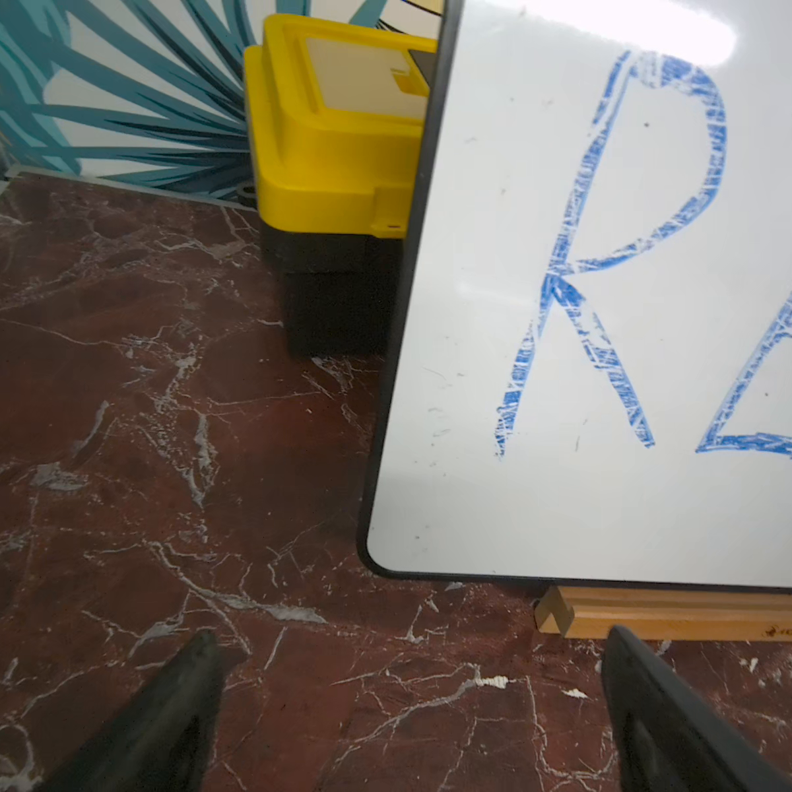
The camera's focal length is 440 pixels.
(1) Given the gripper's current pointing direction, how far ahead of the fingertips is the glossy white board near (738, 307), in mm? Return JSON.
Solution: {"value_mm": 127}
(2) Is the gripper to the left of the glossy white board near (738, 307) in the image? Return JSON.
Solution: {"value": true}
